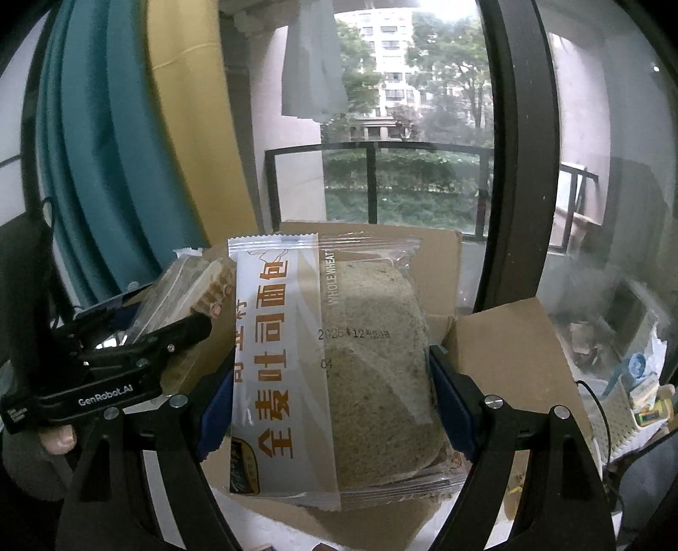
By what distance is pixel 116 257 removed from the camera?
1.159 feet

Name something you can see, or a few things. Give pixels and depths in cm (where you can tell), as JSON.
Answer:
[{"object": "open cardboard box", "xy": [500, 338], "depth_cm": 23.3}, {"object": "balcony railing", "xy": [372, 148]}]

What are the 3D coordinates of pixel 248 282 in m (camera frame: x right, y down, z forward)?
(-0.037, 0.002, 0.106)

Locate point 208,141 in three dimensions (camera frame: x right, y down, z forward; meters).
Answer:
(-0.168, -0.178, 0.280)

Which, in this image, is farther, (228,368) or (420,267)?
(420,267)

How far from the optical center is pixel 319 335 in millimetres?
98

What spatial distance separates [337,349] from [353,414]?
26 millimetres

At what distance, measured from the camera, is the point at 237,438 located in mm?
76

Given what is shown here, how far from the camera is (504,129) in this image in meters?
0.223

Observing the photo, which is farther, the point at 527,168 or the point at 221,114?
the point at 221,114

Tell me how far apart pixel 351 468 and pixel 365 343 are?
0.160 feet

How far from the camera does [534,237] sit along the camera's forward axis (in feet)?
0.782

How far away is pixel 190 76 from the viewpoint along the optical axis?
0.743 ft

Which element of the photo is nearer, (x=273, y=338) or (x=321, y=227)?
(x=273, y=338)

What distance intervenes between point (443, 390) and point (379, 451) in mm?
32

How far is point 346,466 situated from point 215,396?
0.052 metres

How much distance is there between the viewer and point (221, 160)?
0.293 meters

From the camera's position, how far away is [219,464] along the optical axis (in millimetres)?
183
